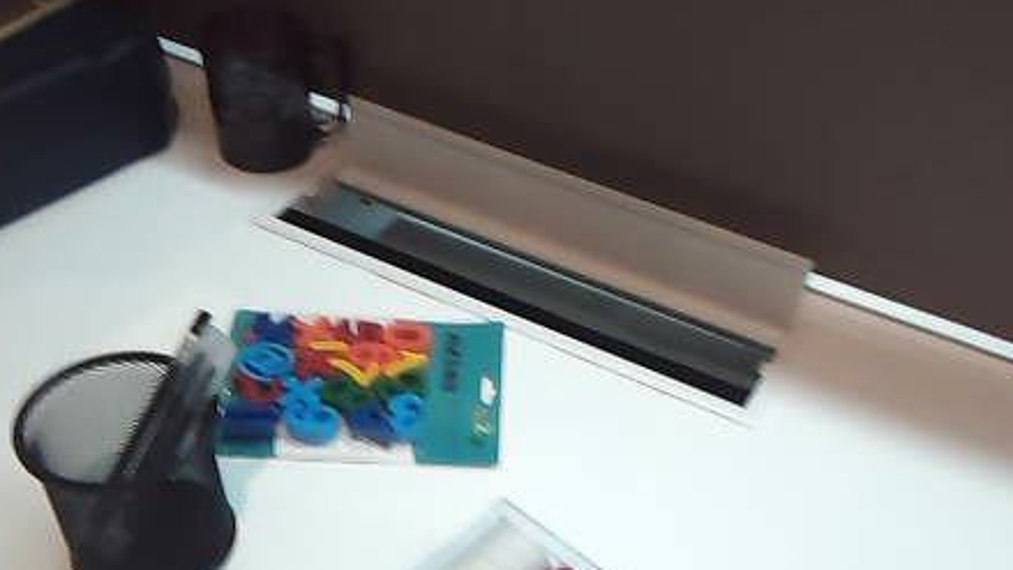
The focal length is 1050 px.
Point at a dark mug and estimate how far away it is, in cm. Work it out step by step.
Position in the image: (266, 65)
Edge pixels: (210, 98), (346, 75)
Size in pixels = √((346 − 210)² + (98 − 75)²) = 138 px
Actual size ≈ 10.3 cm
Depth = focal length × actual size / size in pixels = 1050 × 10.3 / 138 = 78.4 cm
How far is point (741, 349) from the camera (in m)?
0.710
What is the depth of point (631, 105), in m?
0.714
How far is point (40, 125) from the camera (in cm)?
71.8
